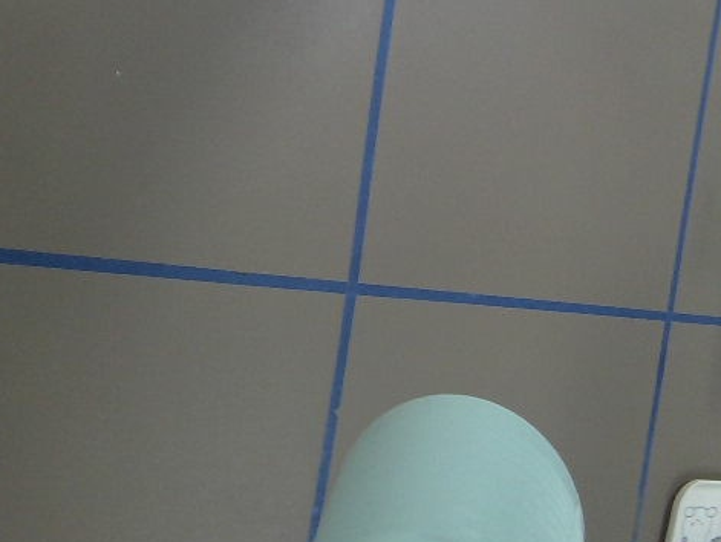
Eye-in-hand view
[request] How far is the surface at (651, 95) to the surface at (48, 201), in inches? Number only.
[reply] 21.7
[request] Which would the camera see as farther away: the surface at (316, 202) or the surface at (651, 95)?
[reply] surface at (651, 95)
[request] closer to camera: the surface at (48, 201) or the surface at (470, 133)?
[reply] surface at (48, 201)
